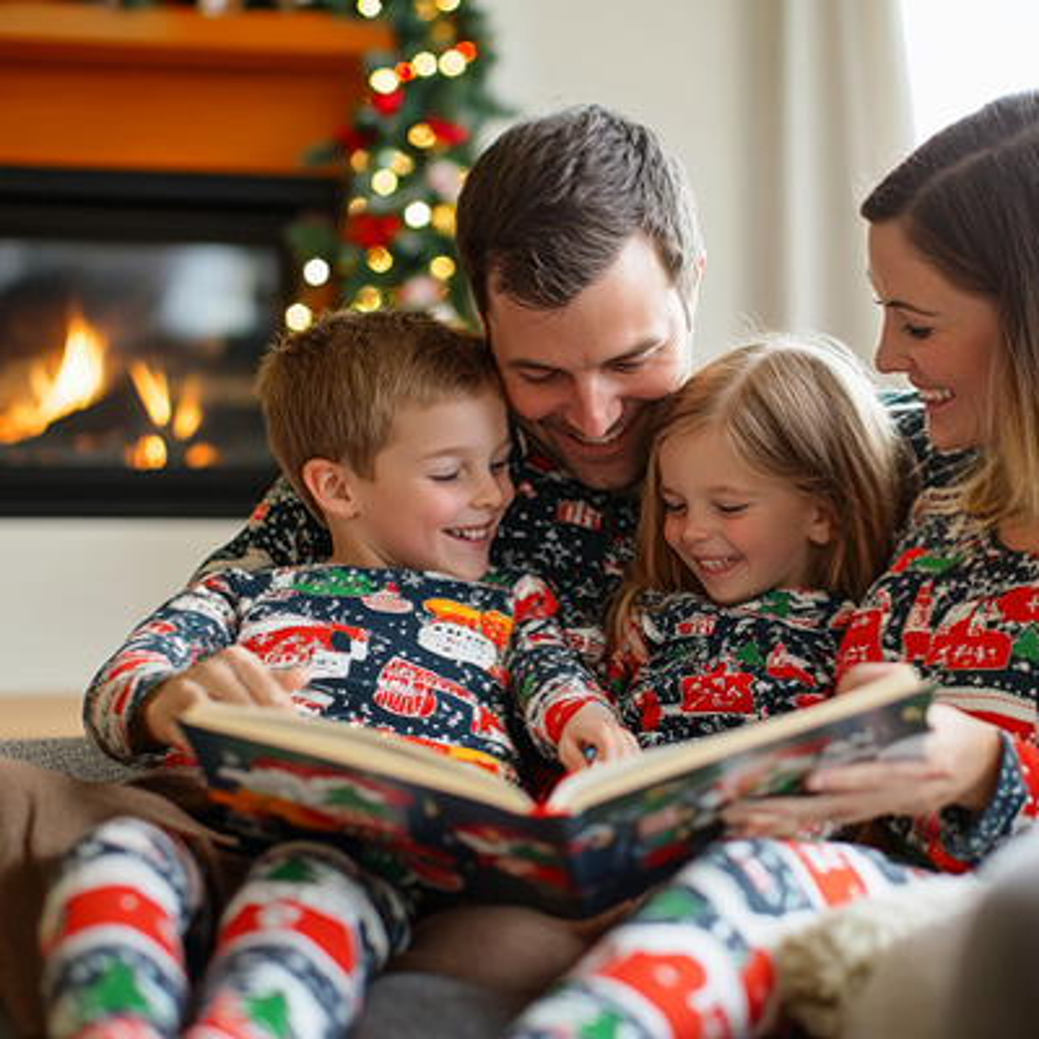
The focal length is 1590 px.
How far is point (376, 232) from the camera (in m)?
3.71
